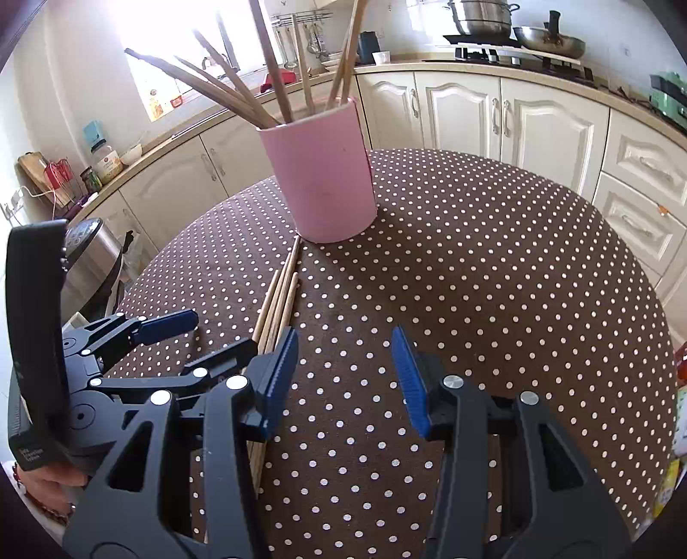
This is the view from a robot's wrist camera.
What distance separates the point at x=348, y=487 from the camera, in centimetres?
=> ~10.6 centimetres
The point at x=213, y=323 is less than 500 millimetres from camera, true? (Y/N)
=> Y
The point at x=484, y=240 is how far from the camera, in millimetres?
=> ~206 millimetres
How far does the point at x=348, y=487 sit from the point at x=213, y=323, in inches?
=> ~6.6 inches
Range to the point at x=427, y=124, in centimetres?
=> ~108.1 centimetres
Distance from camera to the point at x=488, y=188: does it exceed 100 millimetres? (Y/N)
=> Y
